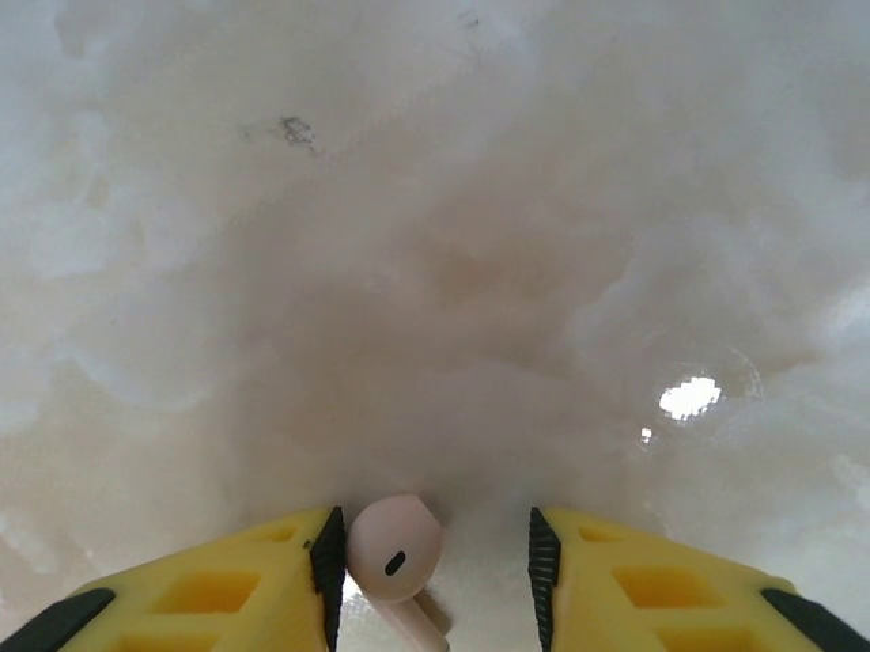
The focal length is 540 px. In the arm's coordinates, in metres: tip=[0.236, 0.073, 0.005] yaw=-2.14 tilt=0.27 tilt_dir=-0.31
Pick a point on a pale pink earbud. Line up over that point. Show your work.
Pale pink earbud: at (397, 537)
Going straight down, the gripper lands at: (438, 533)
Offset right in the picture ≈ -0.006 m
Offset up in the picture ≈ 0.003 m
Picture right, in the arm's axes = (cos(yaw), sin(yaw)) = (cos(-2.14), sin(-2.14)) = (-0.539, -0.842)
Picture up, in the arm's axes = (-sin(yaw), cos(yaw)) = (0.842, -0.539)
Move = offset right × picture right + offset up × picture up = -0.006 × (-0.539, -0.842) + 0.003 × (0.842, -0.539) = (0.006, 0.003) m
Goal = tip + move = (0.236, 0.073) + (0.006, 0.003) = (0.242, 0.076) m
Distance to move = √(0.006² + 0.003²) = 0.007 m
Lined up before moving (within 0.02 m)? 0.007 < 0.02, so yes
